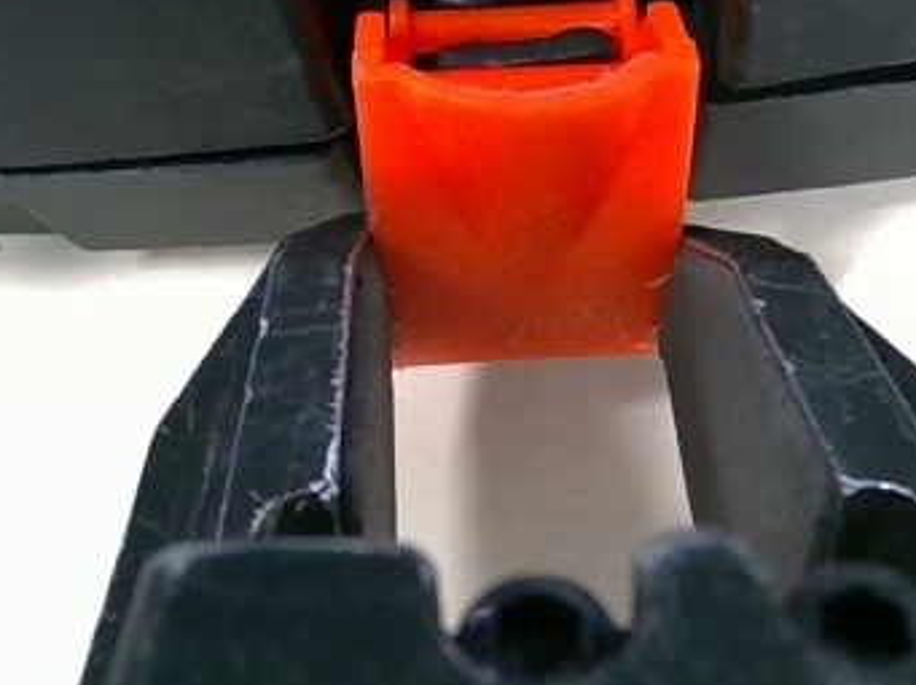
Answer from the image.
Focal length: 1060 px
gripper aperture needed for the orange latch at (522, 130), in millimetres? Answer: 27 mm.
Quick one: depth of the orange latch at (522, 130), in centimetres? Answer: 8.4 cm.
